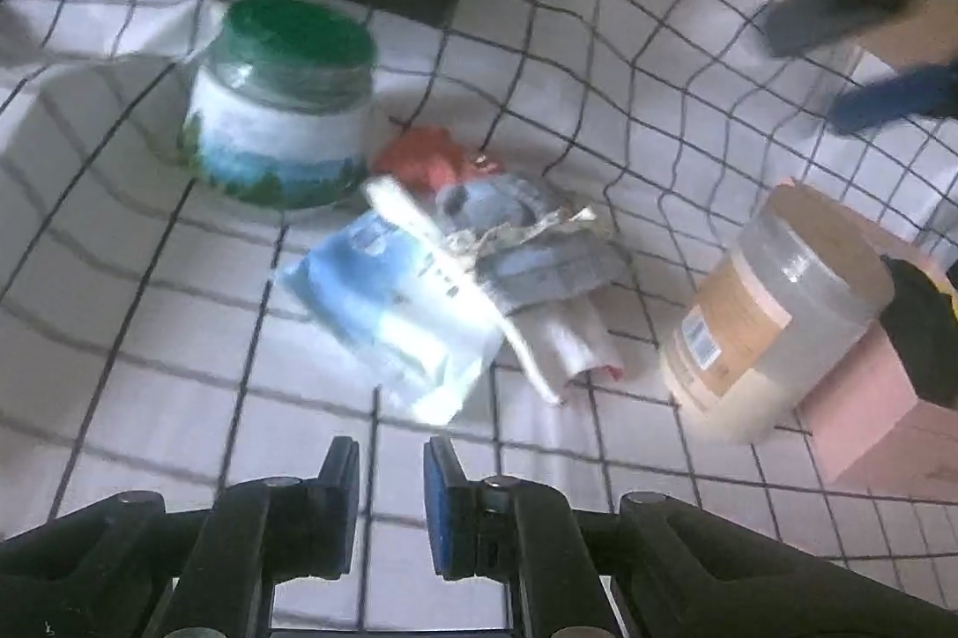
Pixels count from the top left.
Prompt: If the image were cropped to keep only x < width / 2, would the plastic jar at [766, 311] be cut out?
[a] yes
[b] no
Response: [a]

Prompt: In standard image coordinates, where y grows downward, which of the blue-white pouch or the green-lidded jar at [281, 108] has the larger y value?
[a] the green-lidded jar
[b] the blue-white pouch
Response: [b]

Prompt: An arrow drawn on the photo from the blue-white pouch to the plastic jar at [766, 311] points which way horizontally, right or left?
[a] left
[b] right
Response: [b]

